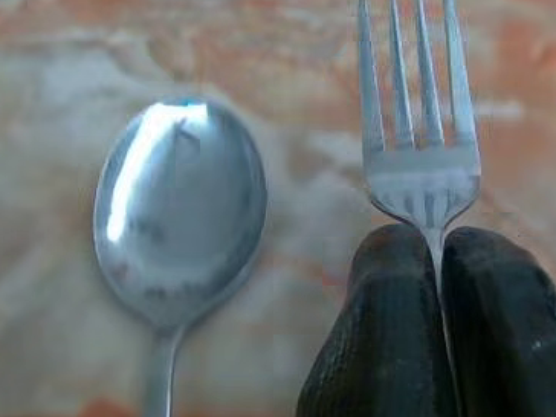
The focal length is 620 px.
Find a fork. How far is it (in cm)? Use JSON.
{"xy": [423, 182], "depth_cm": 13.0}
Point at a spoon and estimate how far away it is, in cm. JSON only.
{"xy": [179, 211], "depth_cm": 13.5}
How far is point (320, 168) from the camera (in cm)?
16.0
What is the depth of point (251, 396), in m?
0.120
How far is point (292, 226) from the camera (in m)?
0.147
